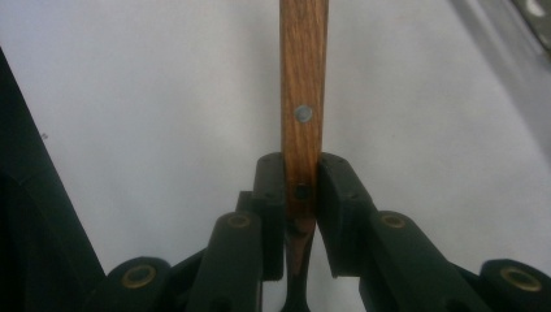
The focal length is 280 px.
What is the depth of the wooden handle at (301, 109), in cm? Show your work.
Actual span ≈ 1.1 cm
Edges: (282, 109), (321, 109)
Apparent span = 321 − 282 = 39 px
Distance from the camera = focal length × actual span ÷ apparent span = 280 × 1.1 ÷ 39 = 7.9 cm
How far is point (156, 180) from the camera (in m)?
0.14
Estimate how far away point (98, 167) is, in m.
0.14
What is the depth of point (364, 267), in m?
0.07
